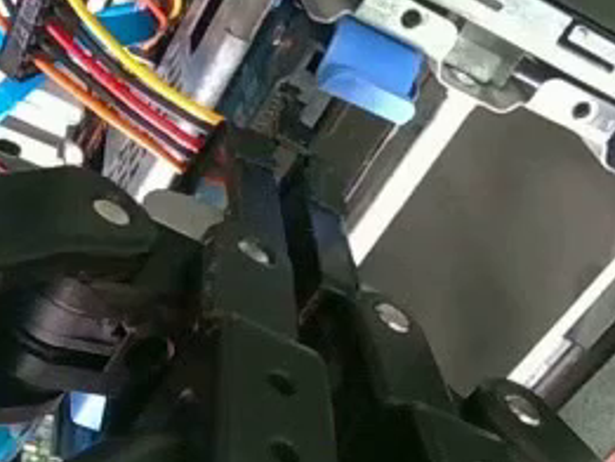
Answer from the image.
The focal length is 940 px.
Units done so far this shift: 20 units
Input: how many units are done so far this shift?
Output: 20 units are done so far this shift.
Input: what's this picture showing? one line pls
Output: A black robot gripper over the inside of some electronic hardware, with colored wires, a blue tab and metal framing in view.
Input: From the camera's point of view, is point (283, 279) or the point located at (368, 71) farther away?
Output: The point located at (368, 71).
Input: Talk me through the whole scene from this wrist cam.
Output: A black gripper with silver fasteners reaches in from the bottom of the frame over what looks like the inside of some electronic equipment. Red, yellow, orange and black wires run across the upper left, and a blue tab sits near the top center. On the right there's a metal frame around a flat dark grey area.
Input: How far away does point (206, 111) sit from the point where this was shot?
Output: About 15.5 cm.
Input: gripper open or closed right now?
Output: It looks closed or nearly closed, with just a narrow gap between the fingers.
